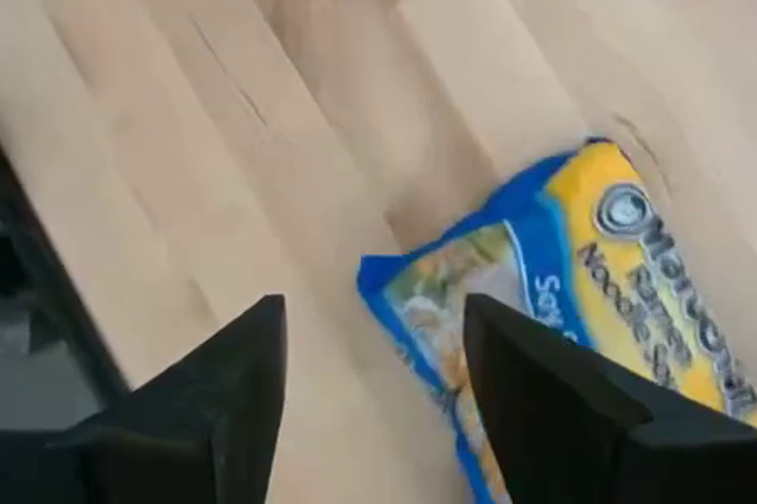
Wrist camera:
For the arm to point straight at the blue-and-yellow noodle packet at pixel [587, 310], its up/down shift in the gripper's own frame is 4cm down.
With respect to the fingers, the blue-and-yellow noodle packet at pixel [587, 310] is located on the right.
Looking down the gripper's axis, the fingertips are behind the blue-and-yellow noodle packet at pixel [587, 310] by 8cm.
